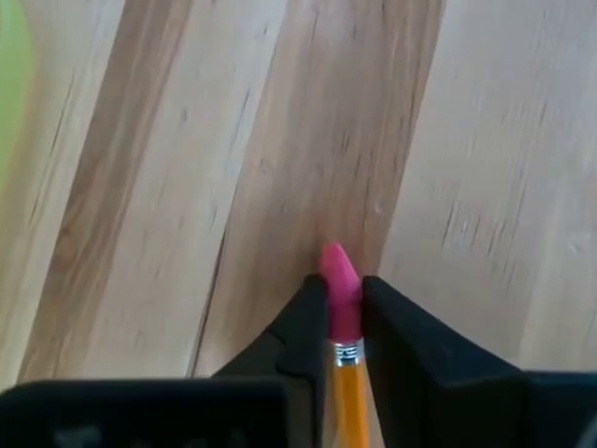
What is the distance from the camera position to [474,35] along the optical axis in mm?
112

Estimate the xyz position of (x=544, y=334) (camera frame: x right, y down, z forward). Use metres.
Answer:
(0.069, 0.031, 0.111)

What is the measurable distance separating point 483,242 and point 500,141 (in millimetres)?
29

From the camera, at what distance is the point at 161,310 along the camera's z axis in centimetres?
11.0

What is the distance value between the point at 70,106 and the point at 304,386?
0.10m

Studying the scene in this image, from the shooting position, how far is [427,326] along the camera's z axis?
0.07 metres

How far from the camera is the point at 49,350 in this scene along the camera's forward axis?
11.0 centimetres

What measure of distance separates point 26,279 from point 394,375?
3.90 inches

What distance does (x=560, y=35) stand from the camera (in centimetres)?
11.1

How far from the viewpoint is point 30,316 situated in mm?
110

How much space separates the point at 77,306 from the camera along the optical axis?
11.0cm

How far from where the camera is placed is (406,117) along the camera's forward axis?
0.11 meters

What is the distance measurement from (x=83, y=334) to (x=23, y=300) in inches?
0.73

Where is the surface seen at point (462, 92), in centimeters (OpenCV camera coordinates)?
(4.6, -3.7, 11.1)
